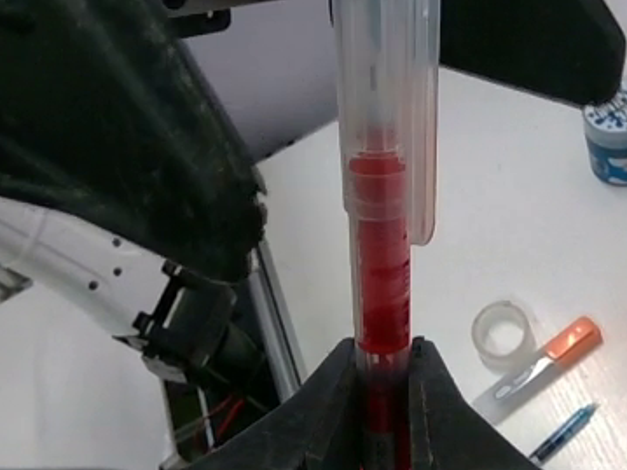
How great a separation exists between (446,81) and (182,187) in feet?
2.35

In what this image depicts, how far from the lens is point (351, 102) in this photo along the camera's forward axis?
9.8 cm

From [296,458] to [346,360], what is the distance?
0.149 feet

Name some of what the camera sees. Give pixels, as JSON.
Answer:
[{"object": "thin red clear-capped pen", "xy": [381, 236]}]

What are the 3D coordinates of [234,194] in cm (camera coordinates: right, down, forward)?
(-0.8, -0.4, 7.1)

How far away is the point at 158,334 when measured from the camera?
528 millimetres

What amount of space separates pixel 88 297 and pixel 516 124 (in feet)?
1.40

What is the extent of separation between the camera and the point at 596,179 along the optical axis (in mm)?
597

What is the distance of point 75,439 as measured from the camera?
70.0 cm

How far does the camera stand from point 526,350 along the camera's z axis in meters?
0.53

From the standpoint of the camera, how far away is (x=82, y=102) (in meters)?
0.08

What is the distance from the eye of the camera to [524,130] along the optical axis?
66.6 centimetres

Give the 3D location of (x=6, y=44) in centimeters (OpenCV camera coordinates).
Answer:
(-3.6, -2.3, 8.9)

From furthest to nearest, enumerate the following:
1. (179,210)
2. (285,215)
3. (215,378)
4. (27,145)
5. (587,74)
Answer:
(285,215) → (215,378) → (587,74) → (27,145) → (179,210)

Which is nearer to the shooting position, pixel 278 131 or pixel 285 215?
pixel 285 215

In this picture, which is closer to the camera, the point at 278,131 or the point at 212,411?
the point at 212,411

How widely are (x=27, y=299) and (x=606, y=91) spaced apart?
2.741ft

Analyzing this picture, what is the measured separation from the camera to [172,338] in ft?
1.75
